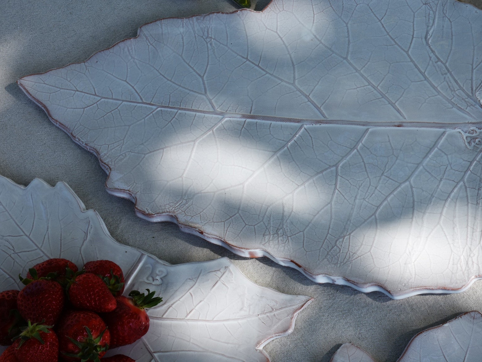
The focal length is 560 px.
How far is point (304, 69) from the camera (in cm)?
46.5
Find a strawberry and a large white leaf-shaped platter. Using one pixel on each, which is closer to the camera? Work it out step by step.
Strawberry: at (130, 318), depth ≈ 38.9 cm
Large white leaf-shaped platter: at (314, 135), depth ≈ 44.6 cm
Depths: 38.9 < 44.6
Closer: strawberry
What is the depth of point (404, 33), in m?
0.468
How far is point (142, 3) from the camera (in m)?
0.515
